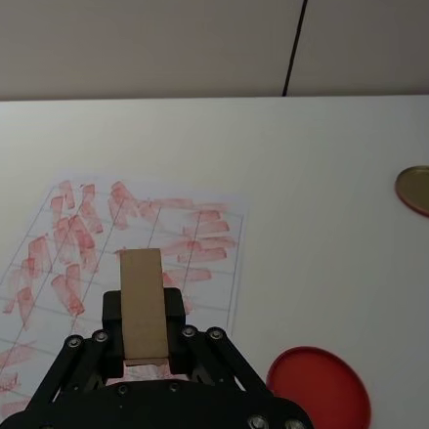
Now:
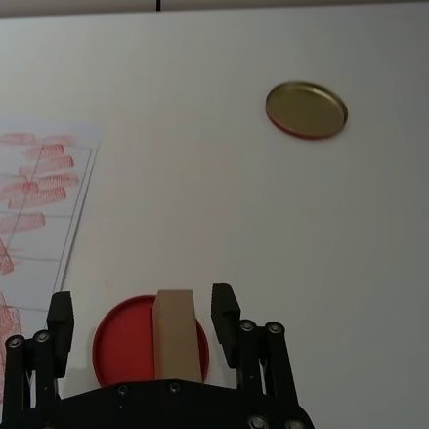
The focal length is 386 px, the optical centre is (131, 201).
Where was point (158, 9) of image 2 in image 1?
[285, 93]
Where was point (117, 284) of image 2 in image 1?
[278, 335]
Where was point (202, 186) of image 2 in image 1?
[343, 255]
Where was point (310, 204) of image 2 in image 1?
out of view
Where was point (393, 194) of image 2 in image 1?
out of view
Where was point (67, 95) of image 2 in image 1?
[216, 167]
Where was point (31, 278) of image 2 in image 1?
[204, 322]
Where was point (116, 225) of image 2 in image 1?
[271, 283]
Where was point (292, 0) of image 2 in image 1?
[411, 88]
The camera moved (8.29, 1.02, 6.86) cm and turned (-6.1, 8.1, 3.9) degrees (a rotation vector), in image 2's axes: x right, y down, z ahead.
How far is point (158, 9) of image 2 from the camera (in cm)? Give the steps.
Same point in image 1: (285, 93)
Lens distortion: small
Corrected for the turn = (285, 93) rotated by (6.1, -8.1, -3.9) degrees = (220, 45)
Parallax in x = 220 - 158 = 62 px
Pixels from centre = 220 - 131 = 89 px
Depth = (focal length × move right - pixels from centre × move ahead) / parallax = (386 × 8.29 - 89 × 6.86) / 62 = (3199.94 - 610.54) / 62 = 2589.4 / 62 = 41.8 cm
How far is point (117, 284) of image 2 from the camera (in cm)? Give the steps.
Same point in image 1: (278, 335)
Lens distortion: small
Corrected for the turn = (278, 335) rotated by (6.1, -8.1, -3.9) degrees = (222, 278)
Parallax in x = 222 - 117 = 105 px
Pixels from centre = 222 - 131 = 91 px
Depth = (focal length × move right - pixels from centre × move ahead) / parallax = (386 × 8.29 - 91 × 6.86) / 105 = (3199.94 - 624.26) / 105 = 2575.68 / 105 = 24.5 cm
